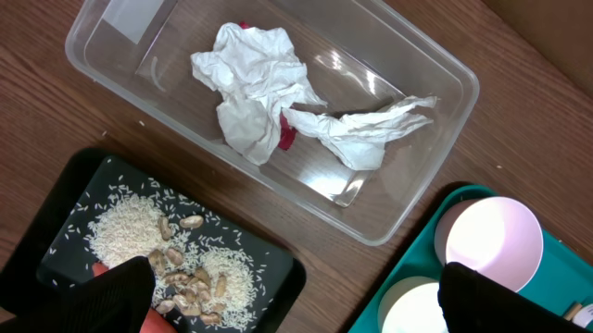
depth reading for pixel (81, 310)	0.064 metres
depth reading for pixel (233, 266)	0.352 metres
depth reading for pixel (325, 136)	0.323 metres
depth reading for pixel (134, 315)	0.085 metres
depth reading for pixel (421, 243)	0.378 metres
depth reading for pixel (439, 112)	0.313 metres
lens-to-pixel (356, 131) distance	0.324 metres
